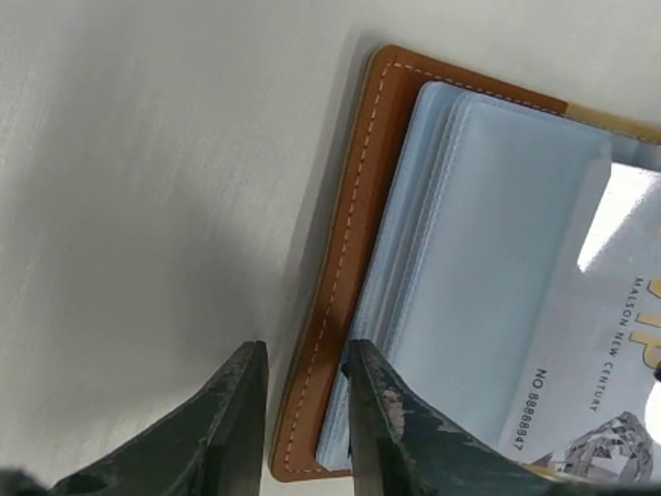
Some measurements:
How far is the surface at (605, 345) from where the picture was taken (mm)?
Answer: The distance from the camera to the surface at (605, 345) is 169 mm.
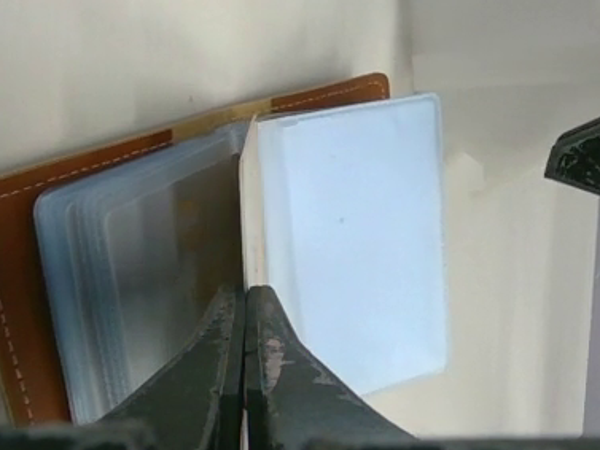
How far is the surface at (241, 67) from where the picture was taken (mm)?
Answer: The distance from the camera to the surface at (241, 67) is 196 mm.
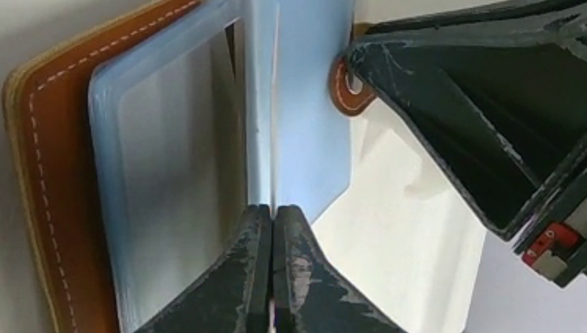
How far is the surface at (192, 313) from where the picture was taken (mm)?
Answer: The distance from the camera to the surface at (192, 313) is 87 mm.
